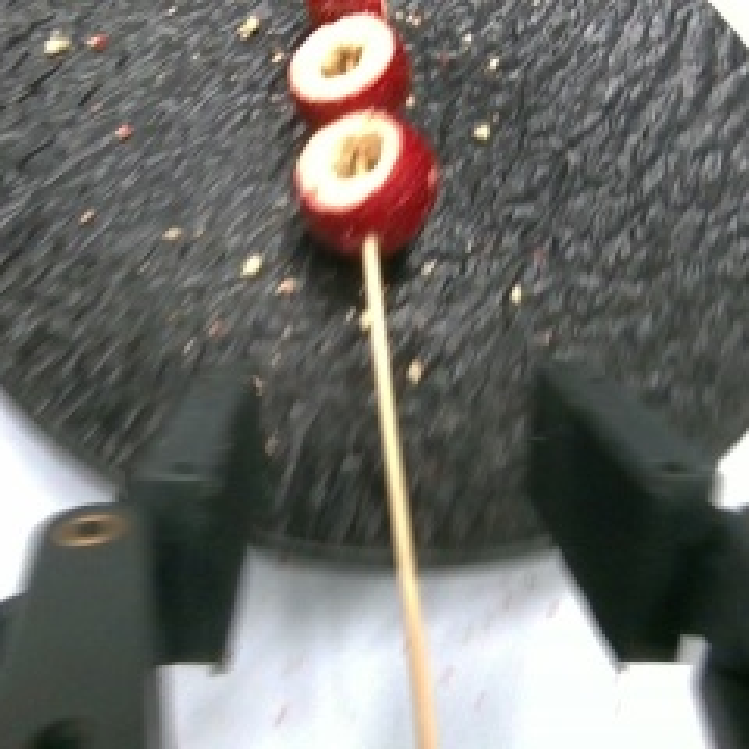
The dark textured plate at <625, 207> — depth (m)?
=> 0.17 metres.
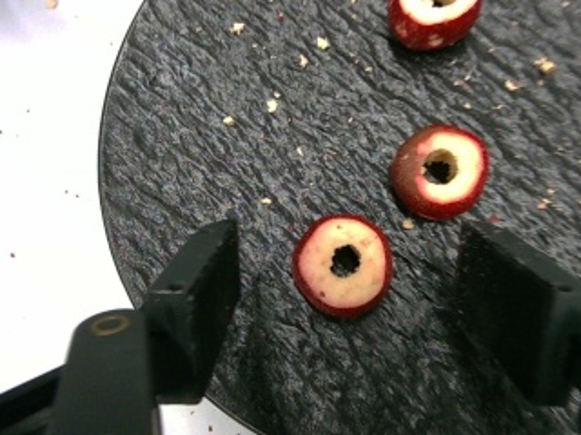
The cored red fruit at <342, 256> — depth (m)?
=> 0.12 metres.
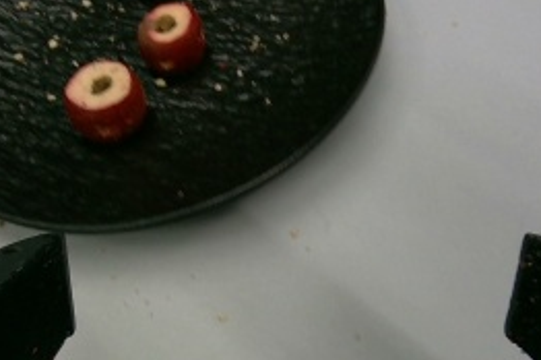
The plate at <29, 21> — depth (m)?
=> 0.22 metres.
